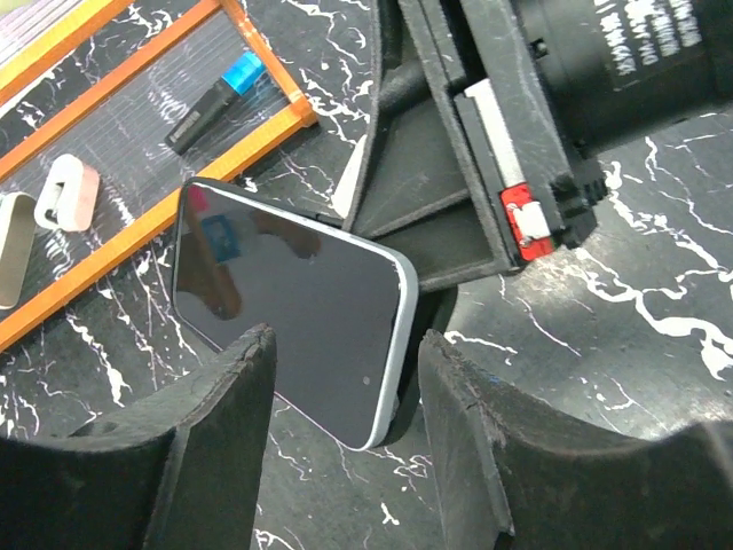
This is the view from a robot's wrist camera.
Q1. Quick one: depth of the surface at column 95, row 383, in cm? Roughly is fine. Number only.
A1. 40

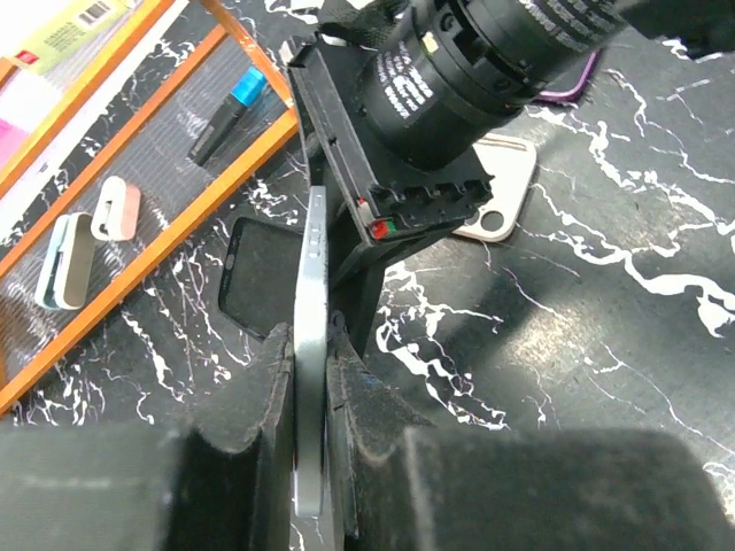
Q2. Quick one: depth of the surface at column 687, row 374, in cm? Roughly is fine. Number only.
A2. 29

